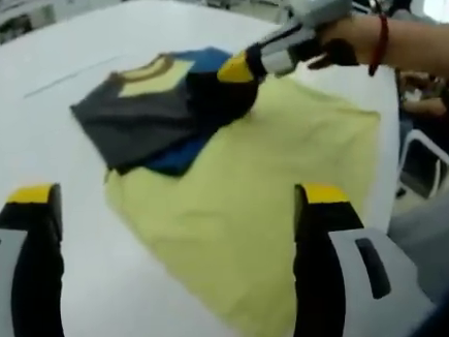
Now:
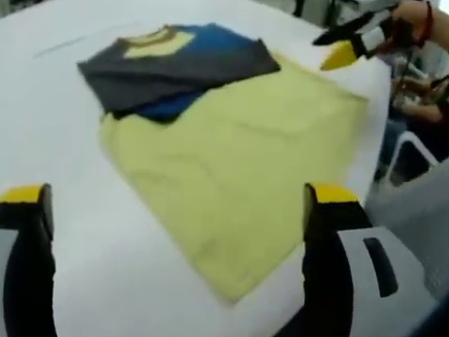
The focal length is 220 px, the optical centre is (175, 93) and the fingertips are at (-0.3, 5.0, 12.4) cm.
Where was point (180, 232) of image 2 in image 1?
[206, 294]
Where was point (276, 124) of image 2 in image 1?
[291, 159]
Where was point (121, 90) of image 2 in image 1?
[121, 139]
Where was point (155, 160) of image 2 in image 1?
[171, 221]
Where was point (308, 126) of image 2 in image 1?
[321, 155]
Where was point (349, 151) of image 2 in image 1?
[365, 176]
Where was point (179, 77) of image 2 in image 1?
[181, 116]
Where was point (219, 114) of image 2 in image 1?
[231, 156]
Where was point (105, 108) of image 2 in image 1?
[108, 163]
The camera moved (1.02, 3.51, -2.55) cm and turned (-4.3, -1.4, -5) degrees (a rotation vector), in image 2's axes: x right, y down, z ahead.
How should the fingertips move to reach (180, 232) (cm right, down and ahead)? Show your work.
Same point in image 1: (206, 294)
Lens distortion: too large to triangulate
Estimated depth ≈ 15.8 cm
Right of the camera ≈ 0.4 cm
Down from the camera ≈ 11.6 cm
From the fingertips = (right, down, depth) - fingertips = (0.4, 11.6, 15.8) - (-0.3, 5.0, 12.4) = (0.7, 6.6, 3.4) cm
Would the fingertips close on that exact spot? no
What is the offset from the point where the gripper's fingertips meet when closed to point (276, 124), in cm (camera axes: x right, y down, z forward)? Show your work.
Same point in image 1: (291, 159)
Lens distortion: too large to triangulate
Estimated depth ≈ 25.4 cm
Right of the camera ≈ 12.7 cm
Down from the camera ≈ 3.9 cm
From the fingertips = (right, down, depth) - fingertips = (12.7, 3.9, 25.4) - (-0.3, 5.0, 12.4) = (13.0, -1.1, 13.0) cm
Would the fingertips close on that exact spot? no
